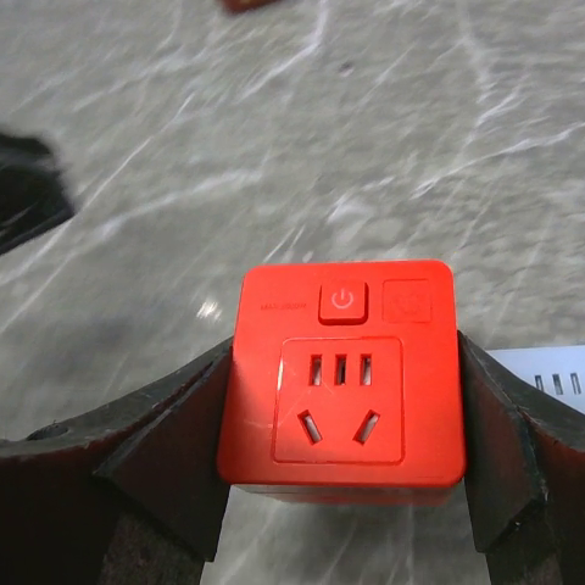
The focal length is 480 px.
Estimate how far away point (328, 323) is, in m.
0.129
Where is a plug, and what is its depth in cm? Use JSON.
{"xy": [344, 407], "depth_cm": 11.5}
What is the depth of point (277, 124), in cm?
30.8
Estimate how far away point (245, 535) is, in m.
0.182
